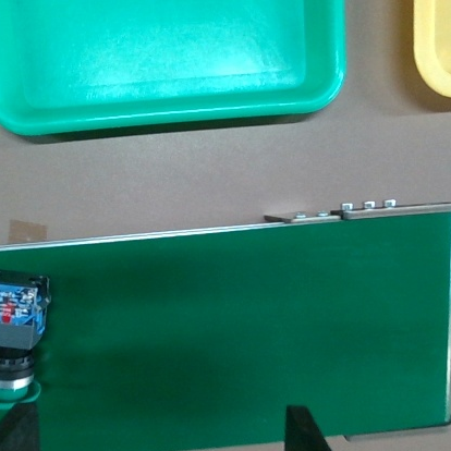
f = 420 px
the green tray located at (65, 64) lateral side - left
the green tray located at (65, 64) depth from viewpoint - 12 in
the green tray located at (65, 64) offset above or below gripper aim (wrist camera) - 7 in up
